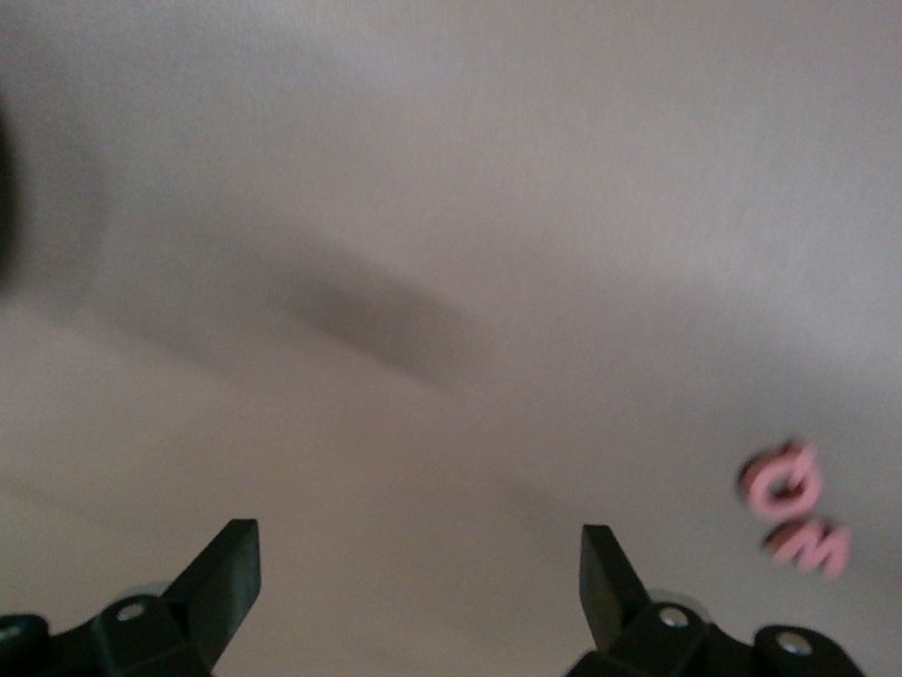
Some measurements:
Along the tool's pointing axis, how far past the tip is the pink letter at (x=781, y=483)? 98 millimetres more.
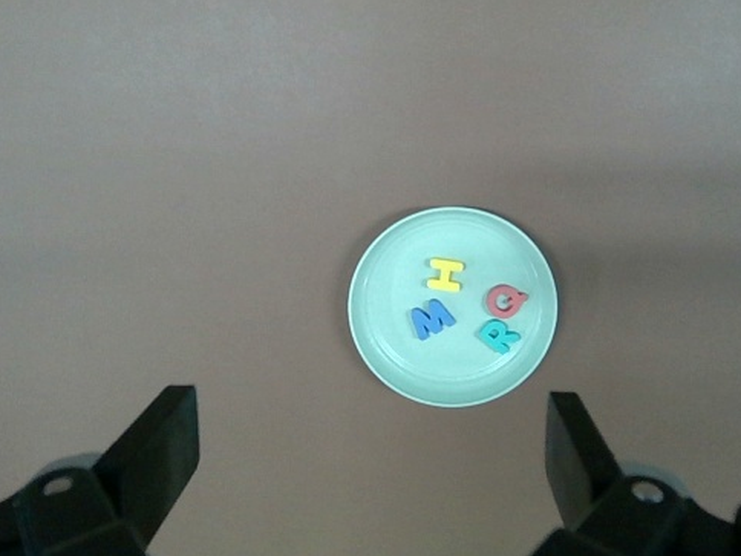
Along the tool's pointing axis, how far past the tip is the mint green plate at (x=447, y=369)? 419 millimetres more.
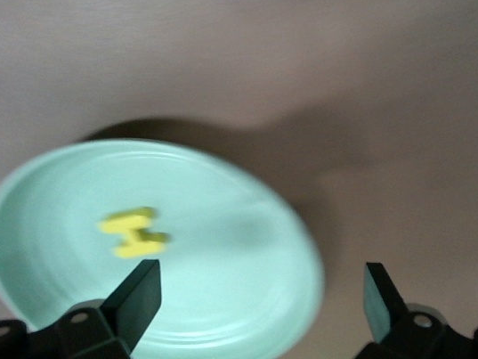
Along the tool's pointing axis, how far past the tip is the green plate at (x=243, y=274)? 69 millimetres more.
